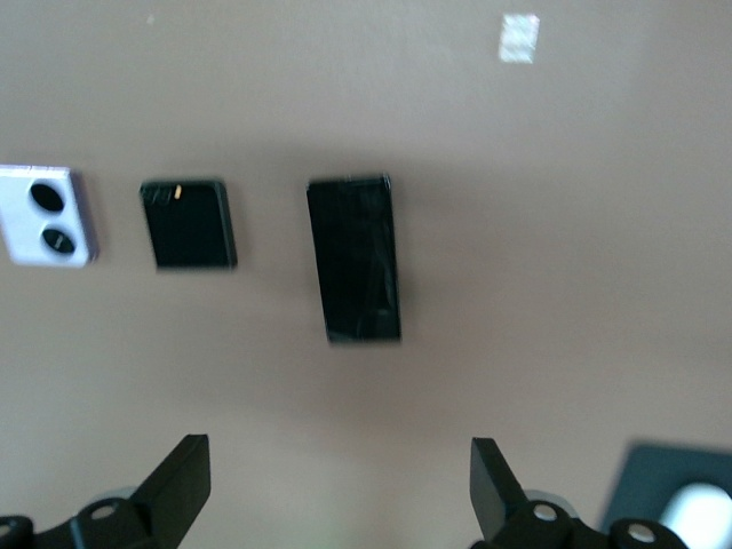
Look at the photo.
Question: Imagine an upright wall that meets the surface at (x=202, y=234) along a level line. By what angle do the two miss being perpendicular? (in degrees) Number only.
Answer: 1

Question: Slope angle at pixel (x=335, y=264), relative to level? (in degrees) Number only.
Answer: 1

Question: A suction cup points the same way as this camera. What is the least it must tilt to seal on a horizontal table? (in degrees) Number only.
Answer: 23

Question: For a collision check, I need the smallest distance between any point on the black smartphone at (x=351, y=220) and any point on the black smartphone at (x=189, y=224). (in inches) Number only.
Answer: 3

